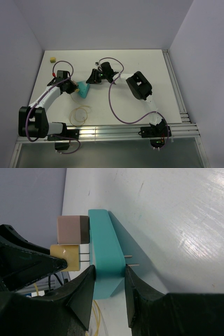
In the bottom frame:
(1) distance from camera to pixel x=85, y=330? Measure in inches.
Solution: 4 inches
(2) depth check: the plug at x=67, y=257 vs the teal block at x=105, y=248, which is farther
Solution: the plug
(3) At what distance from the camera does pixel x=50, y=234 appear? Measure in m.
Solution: 0.59 meters
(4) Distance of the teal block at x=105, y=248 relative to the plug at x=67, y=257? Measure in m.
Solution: 0.09 meters
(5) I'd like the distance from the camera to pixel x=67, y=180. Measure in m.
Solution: 0.44 meters
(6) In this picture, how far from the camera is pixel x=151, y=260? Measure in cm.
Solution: 15 centimeters
